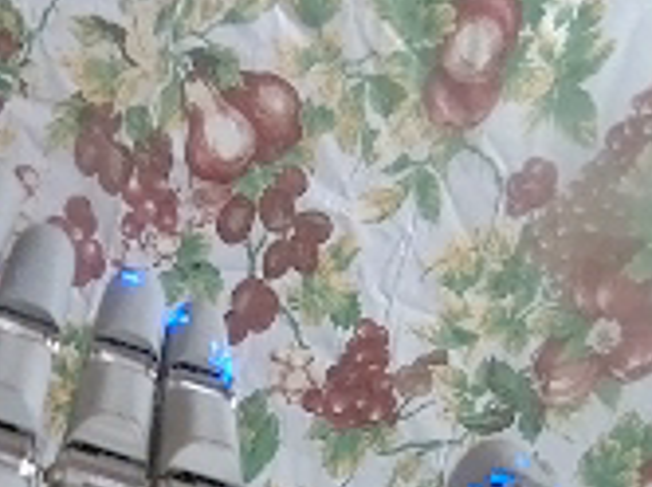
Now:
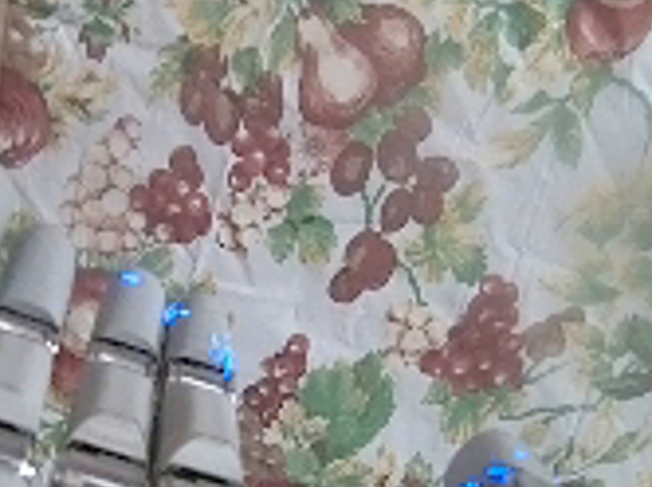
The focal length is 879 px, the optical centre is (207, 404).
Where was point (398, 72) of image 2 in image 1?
[276, 133]
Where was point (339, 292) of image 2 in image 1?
[226, 334]
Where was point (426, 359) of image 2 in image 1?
[307, 397]
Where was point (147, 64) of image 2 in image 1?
[43, 118]
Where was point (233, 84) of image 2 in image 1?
[124, 139]
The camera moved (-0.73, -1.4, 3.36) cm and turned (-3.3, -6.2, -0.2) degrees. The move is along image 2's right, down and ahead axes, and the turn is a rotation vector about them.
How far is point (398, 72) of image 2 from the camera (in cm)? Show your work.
In image 1: (276, 133)
Lens distortion: small, but non-square pixels can throw off triangulation
Estimated depth ~ 58.0 cm
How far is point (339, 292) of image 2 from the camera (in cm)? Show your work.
In image 1: (226, 334)
Lens distortion: small, but non-square pixels can throw off triangulation
Estimated depth ~ 64.1 cm
